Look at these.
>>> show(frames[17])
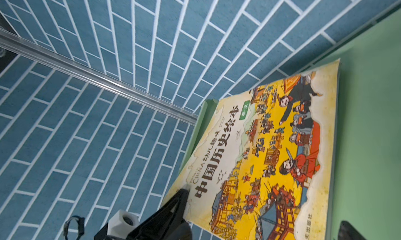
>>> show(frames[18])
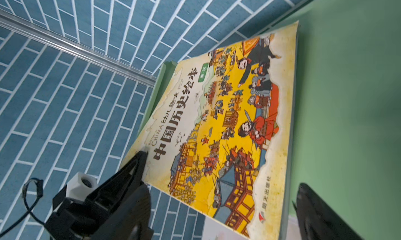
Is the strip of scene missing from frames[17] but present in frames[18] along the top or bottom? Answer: bottom
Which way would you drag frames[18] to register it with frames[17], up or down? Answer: down
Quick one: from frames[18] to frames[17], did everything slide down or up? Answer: down
